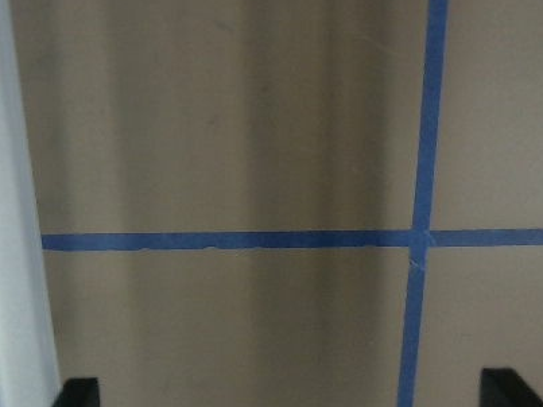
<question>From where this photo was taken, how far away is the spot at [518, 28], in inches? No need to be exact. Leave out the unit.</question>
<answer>13</answer>
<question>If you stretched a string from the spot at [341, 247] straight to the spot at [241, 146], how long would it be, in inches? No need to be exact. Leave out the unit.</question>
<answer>3</answer>
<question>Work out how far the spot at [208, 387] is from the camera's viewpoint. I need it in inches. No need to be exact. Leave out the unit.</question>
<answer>15</answer>
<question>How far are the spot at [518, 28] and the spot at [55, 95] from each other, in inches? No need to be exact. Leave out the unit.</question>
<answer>9</answer>
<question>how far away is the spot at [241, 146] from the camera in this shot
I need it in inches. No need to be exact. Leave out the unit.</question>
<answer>13</answer>
